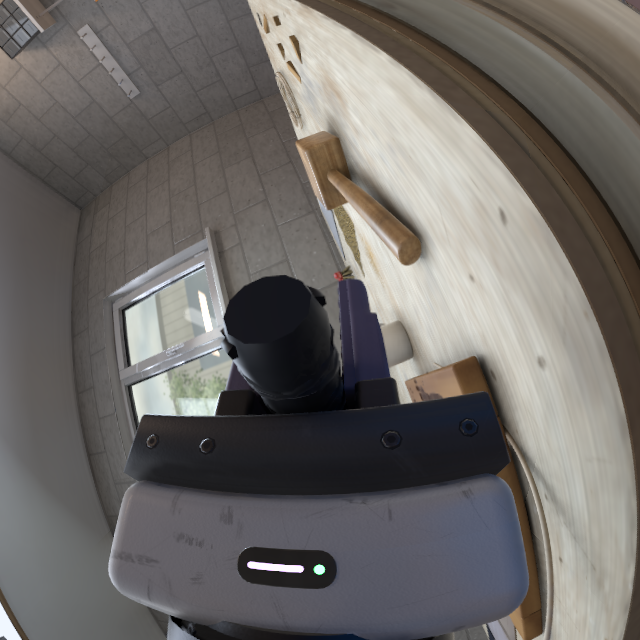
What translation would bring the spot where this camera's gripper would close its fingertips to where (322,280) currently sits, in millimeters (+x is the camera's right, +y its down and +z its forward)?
(13, -194, 1316)

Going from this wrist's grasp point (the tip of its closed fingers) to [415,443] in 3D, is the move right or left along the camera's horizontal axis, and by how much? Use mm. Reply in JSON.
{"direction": "right", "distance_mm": 21}

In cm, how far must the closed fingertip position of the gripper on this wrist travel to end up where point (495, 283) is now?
11.2

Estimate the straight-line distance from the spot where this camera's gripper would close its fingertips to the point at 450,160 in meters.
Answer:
0.12

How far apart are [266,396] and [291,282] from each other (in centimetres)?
2.6

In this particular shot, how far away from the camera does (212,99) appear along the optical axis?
1786 millimetres

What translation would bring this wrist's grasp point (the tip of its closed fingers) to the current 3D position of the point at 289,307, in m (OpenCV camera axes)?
(-0.005, -0.001, -0.077)

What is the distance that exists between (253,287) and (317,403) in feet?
0.10

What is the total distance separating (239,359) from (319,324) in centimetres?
1.7

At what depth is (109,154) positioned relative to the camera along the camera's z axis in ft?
5.87

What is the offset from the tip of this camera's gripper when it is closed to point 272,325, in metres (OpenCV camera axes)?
(-0.007, 0.002, -0.079)

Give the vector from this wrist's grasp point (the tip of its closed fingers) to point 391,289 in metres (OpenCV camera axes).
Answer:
(0.126, -0.052, 0.371)

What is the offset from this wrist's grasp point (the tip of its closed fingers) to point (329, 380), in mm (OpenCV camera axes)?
(3, 15, -66)

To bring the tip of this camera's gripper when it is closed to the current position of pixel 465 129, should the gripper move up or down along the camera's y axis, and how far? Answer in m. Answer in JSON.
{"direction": "up", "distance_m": 0.095}

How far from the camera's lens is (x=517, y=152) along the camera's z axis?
0.335 ft

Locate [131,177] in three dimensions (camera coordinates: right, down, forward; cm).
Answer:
(-166.4, -125.8, 202.5)

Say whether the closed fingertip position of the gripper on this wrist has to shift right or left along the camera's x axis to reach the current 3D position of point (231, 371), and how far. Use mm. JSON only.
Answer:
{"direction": "left", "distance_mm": 27}

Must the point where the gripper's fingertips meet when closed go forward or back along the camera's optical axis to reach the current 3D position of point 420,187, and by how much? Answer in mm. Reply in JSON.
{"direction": "forward", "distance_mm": 75}

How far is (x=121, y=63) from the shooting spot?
1146 millimetres

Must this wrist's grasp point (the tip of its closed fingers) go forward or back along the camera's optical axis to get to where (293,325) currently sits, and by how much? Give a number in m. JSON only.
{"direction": "back", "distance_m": 0.080}
